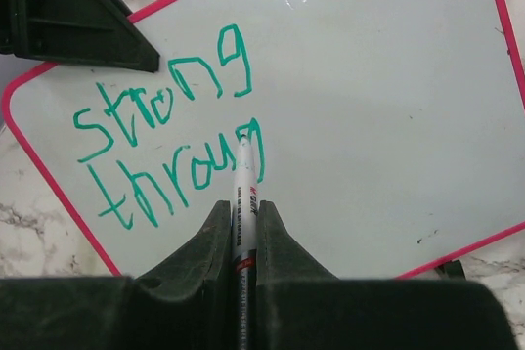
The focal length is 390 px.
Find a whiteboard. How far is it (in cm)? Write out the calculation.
Position in the image: (365, 63)
Endpoints: (48, 181), (518, 57)
Size in the image = sqrt((518 - 48)**2 + (181 - 57)**2) = 486 px
Physical size ~ 35.6 cm
Depth = focal length * physical size / size in the image = 390 * 35.6 / 486 = 28.6 cm
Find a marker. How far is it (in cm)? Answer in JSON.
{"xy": [245, 192], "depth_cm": 14.7}
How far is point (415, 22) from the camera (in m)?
0.260
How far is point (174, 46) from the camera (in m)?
0.260
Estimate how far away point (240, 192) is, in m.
0.147
